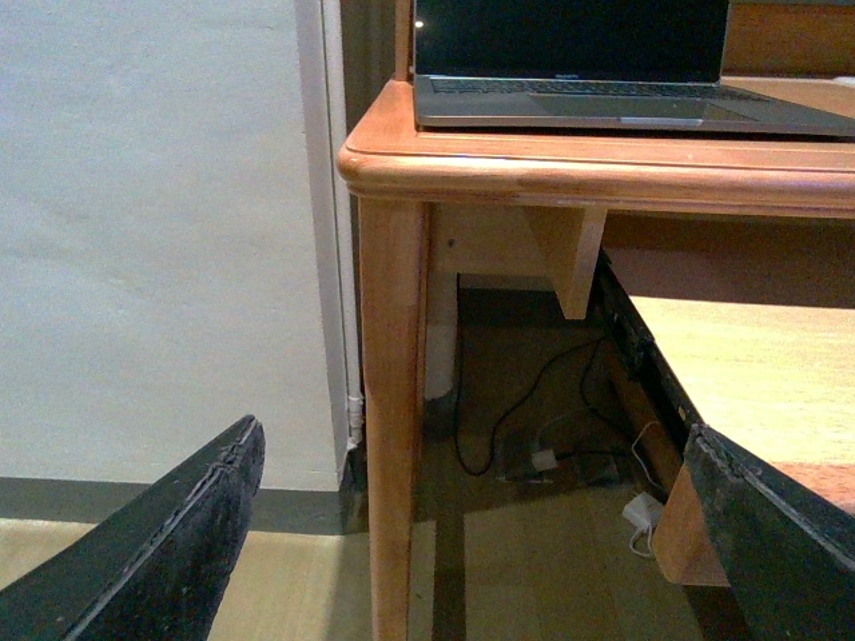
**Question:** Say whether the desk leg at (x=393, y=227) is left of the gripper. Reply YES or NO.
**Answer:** YES.

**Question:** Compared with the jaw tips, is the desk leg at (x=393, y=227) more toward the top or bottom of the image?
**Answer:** Top.

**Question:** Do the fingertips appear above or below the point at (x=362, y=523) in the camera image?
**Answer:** Above.

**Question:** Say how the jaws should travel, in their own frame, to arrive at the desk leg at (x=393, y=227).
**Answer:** 28 millimeters to the left, 37 millimeters down and 224 millimeters forward.

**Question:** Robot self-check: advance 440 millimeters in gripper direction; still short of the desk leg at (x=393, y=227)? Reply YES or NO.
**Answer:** NO.

